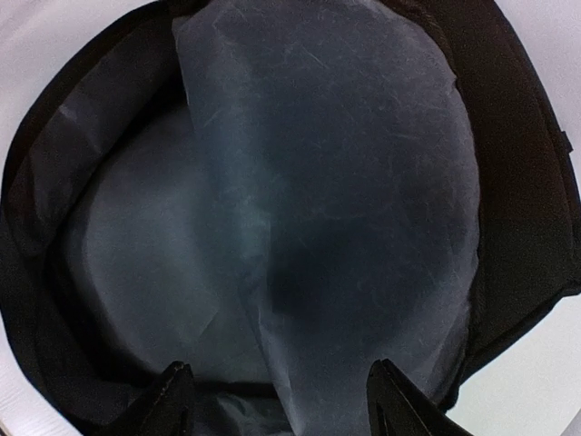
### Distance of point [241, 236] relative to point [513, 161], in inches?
6.5 in

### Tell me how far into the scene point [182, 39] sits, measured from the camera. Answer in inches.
4.9 in

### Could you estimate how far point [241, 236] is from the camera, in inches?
4.9 in

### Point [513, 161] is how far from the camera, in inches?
6.0 in

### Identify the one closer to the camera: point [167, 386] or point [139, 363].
Point [167, 386]

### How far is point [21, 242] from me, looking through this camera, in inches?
6.2 in

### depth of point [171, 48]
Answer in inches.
7.0 in

